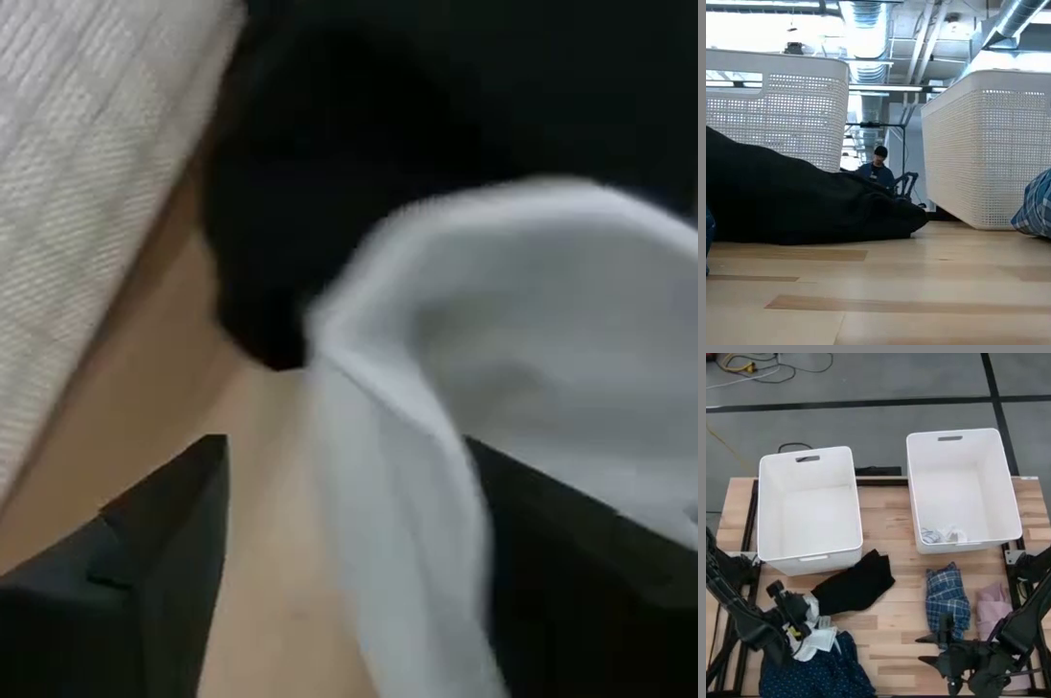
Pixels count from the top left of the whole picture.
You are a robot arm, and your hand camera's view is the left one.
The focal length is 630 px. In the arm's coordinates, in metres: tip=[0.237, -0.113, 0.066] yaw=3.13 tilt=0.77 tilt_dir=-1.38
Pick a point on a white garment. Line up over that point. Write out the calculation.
White garment: at (574, 349)
Where the gripper would land: (327, 464)
Gap right in the picture ≈ 0.042 m
Gap up in the picture ≈ 0.015 m
Picture right, in the arm's axes = (cos(yaw), sin(yaw)) = (cos(3.13), sin(3.13)) = (-1.000, 0.012)
Picture up, in the arm's axes = (-sin(yaw), cos(yaw)) = (-0.012, -1.000)
Move = gap right · picture right + gap up · picture up = 0.042 · (-1.000, 0.012) + 0.015 · (-0.012, -1.000) = (-0.042, -0.014) m
Goal = tip + move = (0.237, -0.113) + (-0.042, -0.014) = (0.195, -0.127) m
Distance to move = √((-0.042)² + (-0.014)²) = 0.044 m
Lined up before moving (within 0.02 m)? 0.044 ≥ 0.02, so no
